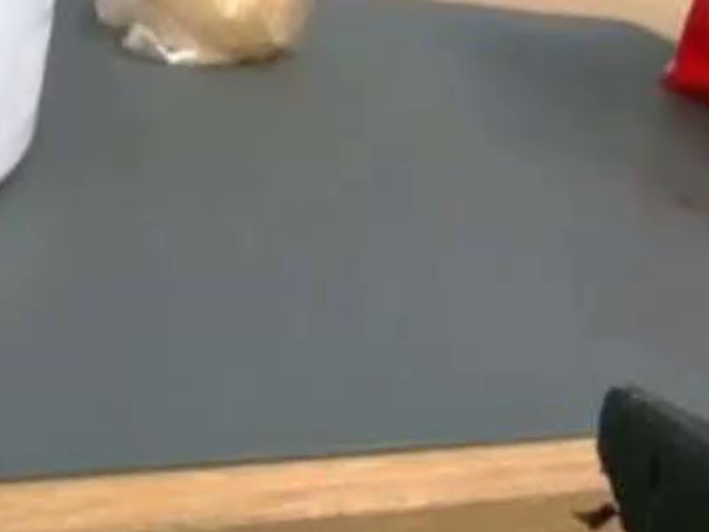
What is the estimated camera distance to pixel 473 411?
24.1 centimetres

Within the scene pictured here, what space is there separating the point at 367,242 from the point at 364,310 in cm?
4.1

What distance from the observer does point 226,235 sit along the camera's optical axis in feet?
0.921

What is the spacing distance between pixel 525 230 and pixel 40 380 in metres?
0.204

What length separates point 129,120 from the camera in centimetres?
33.4

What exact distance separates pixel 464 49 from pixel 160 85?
21.9 cm

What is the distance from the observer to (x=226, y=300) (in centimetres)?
25.1

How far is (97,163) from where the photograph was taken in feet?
0.981

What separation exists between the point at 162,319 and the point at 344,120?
17.4 cm

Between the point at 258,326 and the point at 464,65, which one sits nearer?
the point at 258,326

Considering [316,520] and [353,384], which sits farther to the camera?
[353,384]

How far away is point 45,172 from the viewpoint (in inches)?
11.08

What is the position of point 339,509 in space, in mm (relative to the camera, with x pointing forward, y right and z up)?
(201, -4, -42)

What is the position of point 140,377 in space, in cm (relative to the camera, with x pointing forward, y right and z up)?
(21.2, -5.3, -2.0)

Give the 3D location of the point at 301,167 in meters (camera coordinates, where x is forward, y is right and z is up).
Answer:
(0.340, -0.021, 0.028)

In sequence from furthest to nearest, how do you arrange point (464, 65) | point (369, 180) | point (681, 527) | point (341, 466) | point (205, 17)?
point (464, 65) > point (205, 17) > point (369, 180) > point (341, 466) > point (681, 527)

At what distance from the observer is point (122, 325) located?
22.8cm

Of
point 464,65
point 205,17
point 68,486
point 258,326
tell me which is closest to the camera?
point 68,486

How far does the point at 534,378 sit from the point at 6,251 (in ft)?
0.506

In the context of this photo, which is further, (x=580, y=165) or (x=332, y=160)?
(x=580, y=165)

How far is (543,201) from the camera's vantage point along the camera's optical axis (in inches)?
14.78

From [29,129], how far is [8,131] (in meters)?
0.022

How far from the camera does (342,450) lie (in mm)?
212
